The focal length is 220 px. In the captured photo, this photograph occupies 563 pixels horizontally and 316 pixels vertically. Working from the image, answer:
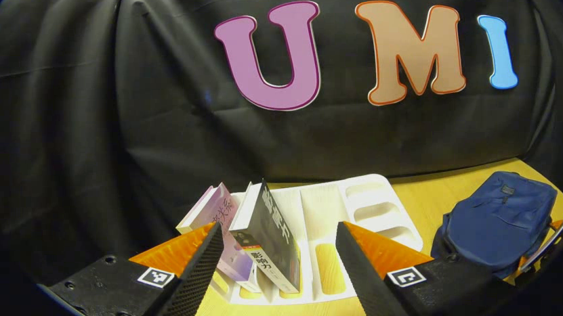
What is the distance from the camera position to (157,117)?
57.5 centimetres

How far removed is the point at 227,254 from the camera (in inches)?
13.12

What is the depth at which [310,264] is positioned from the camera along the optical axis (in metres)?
0.416

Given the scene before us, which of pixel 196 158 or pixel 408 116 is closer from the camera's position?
pixel 408 116

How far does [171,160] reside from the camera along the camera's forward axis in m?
0.654

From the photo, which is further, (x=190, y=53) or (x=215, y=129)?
(x=215, y=129)

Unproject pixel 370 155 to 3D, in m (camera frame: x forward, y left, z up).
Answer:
(0.622, -0.272, 0.001)

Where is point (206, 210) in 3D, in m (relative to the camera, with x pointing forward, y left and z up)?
(0.337, 0.122, -0.101)

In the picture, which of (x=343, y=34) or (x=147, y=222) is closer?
(x=343, y=34)

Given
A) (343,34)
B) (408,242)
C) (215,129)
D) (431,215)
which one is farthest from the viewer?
(215,129)

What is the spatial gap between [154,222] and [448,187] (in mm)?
996

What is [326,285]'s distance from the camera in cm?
39.1

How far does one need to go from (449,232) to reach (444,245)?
48 millimetres

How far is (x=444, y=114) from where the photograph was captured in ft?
1.564

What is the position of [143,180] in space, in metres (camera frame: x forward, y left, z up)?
(0.609, 0.452, -0.099)

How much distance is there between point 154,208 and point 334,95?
2.265 ft

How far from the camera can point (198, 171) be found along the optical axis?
2.367ft

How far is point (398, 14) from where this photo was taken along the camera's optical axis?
34.9 centimetres

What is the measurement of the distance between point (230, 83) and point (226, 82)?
12 millimetres

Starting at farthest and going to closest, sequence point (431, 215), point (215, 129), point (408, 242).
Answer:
point (215, 129)
point (431, 215)
point (408, 242)

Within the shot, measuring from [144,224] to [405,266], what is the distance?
733 mm

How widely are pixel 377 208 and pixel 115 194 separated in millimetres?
670

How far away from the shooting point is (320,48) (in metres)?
0.447
